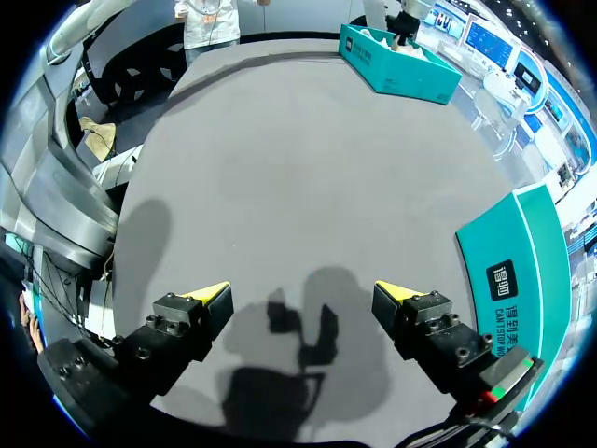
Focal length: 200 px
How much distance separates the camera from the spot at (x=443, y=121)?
0.413 metres

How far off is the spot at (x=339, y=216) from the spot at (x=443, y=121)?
0.462 metres

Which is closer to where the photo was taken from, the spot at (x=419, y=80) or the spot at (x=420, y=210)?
The spot at (x=420, y=210)

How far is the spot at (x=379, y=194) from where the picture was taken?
0.296 metres

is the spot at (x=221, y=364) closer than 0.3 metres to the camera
Yes

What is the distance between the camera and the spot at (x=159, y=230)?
0.260 metres

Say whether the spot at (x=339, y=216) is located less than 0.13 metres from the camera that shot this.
No

